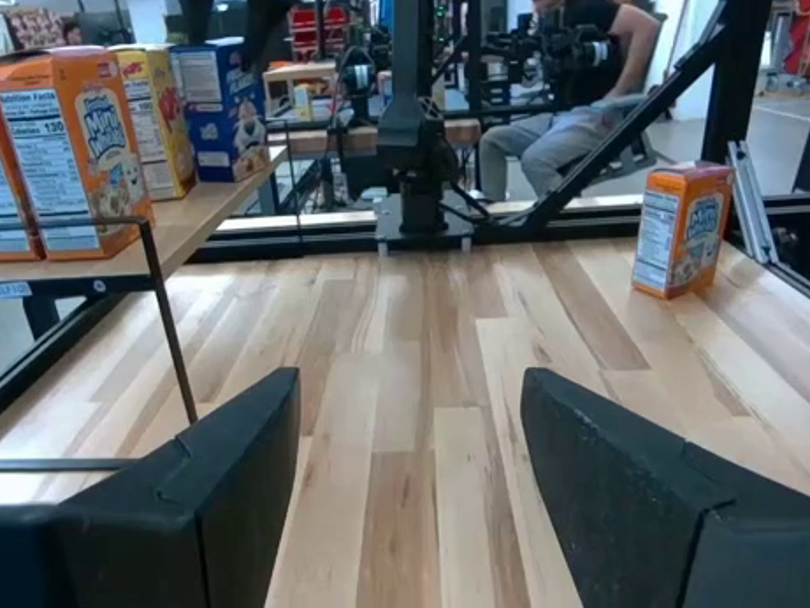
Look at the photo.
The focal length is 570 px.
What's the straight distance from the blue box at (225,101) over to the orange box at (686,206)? 42.9 cm
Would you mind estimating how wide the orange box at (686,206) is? 7.7 cm
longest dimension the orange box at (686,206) 12.8 cm
